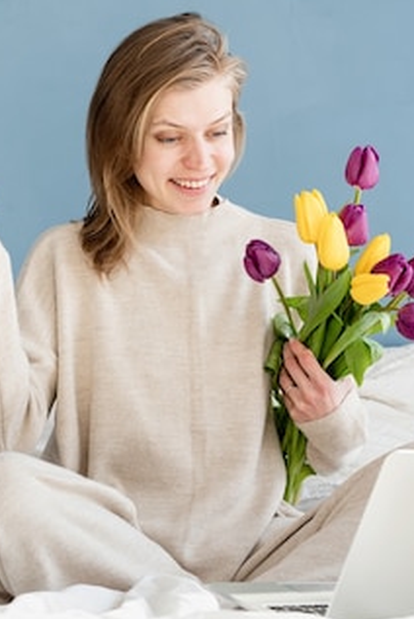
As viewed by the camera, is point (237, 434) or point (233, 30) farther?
point (233, 30)

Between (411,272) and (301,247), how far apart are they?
1.76ft

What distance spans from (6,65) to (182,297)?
120cm

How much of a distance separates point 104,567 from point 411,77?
1988mm

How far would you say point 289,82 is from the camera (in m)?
3.71

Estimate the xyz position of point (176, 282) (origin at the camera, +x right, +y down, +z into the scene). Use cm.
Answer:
(-4, -4, 253)

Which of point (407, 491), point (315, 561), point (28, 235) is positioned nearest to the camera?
point (407, 491)

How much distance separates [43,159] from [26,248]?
0.63 feet

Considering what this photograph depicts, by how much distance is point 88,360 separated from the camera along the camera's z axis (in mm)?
2498

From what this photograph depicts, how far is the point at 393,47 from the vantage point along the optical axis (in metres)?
3.77

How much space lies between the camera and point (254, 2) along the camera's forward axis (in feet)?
12.1

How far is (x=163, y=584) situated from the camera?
5.81 feet

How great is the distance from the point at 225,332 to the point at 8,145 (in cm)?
119

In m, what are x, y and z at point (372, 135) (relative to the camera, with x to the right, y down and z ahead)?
(0.36, -0.38, 3.75)

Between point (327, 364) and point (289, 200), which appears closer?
point (327, 364)

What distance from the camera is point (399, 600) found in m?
1.65

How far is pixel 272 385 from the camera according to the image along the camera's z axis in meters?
2.49

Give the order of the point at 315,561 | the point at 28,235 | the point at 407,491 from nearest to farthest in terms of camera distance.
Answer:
the point at 407,491 → the point at 315,561 → the point at 28,235

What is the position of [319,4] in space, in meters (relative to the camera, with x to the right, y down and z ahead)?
(0.24, -0.66, 3.73)

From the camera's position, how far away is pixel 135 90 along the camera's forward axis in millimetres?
2453

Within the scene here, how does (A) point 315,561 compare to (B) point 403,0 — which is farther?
(B) point 403,0

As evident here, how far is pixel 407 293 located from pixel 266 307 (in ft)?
1.28

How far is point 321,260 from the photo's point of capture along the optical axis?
2.21 meters
